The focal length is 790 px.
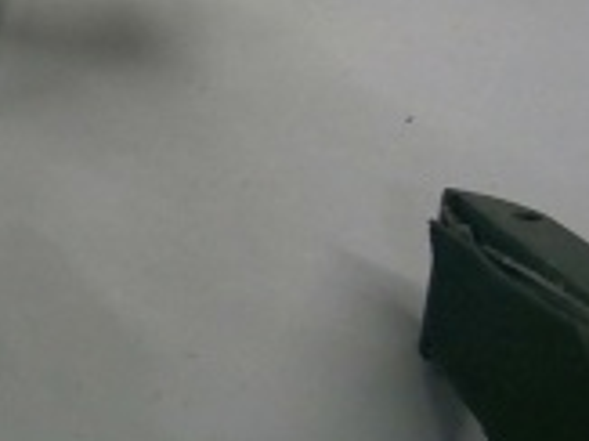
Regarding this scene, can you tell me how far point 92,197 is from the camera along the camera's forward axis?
11.5cm

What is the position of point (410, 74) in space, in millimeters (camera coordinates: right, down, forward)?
(18, -24, 137)

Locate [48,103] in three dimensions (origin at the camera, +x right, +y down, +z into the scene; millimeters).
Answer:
(-39, -19, 121)

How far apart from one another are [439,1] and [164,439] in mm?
91

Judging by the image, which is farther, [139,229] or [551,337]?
[139,229]

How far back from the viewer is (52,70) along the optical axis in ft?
0.409

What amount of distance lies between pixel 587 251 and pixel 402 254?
36 mm

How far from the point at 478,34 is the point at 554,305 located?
0.078 meters

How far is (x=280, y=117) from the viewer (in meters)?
0.128

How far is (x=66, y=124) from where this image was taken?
0.120 meters

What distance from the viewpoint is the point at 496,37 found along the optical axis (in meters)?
0.145

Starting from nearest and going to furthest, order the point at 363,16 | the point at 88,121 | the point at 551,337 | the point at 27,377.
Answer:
the point at 551,337, the point at 27,377, the point at 88,121, the point at 363,16

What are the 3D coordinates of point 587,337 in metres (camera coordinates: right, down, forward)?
(0.023, 0.010, 0.072)

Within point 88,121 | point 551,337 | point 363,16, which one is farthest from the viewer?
point 363,16

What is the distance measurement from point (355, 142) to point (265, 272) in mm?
28

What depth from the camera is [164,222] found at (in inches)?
4.52

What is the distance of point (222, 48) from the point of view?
133 mm

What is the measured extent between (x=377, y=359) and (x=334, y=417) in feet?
0.034

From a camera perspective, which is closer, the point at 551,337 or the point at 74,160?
the point at 551,337

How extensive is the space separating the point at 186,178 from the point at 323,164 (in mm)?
21

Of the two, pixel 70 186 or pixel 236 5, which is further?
pixel 236 5

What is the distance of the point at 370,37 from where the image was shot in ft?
0.459

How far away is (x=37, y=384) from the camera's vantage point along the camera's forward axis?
0.099 meters
